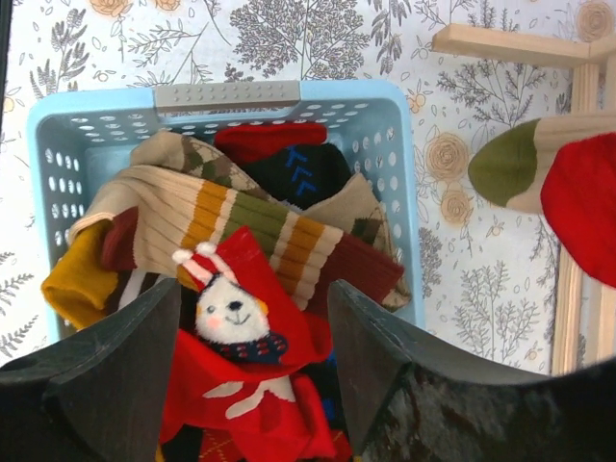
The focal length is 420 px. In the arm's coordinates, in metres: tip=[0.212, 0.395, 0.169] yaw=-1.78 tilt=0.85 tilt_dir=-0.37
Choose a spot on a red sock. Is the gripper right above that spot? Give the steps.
Red sock: at (602, 185)
Spot straight below the gripper: (234, 267)
Error right in the picture ~ 0.172 m
Error up in the picture ~ 0.039 m
Picture right, in the arm's axes = (cos(yaw), sin(yaw)) = (cos(-1.78), sin(-1.78)) = (-0.208, -0.978)
Picture up, in the arm's axes = (-sin(yaw), cos(yaw)) = (0.978, -0.208)
Move = error right * picture right + error up * picture up = 0.172 * (-0.208, -0.978) + 0.039 * (0.978, -0.208) = (0.002, -0.176) m
Target = tip + move = (0.212, 0.395) + (0.002, -0.176) = (0.214, 0.219) m
Length of the move = sqrt(0.002**2 + (-0.176)**2) = 0.176 m
Lined up (within 0.02 m)? 0.176 >= 0.02, so no
